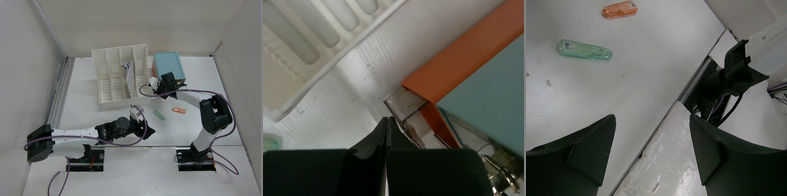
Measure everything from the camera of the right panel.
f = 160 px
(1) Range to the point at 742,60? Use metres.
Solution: Estimated at 0.297 metres.
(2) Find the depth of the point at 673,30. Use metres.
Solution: Depth: 0.423 metres.
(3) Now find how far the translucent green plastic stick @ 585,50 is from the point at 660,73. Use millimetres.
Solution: It comes to 158 millimetres.
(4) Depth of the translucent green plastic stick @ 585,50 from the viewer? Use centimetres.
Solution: The camera is 26.8 centimetres from the translucent green plastic stick @ 585,50.
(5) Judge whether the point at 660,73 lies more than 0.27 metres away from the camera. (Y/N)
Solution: Y.
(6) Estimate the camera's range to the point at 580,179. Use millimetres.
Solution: That's 84 millimetres.
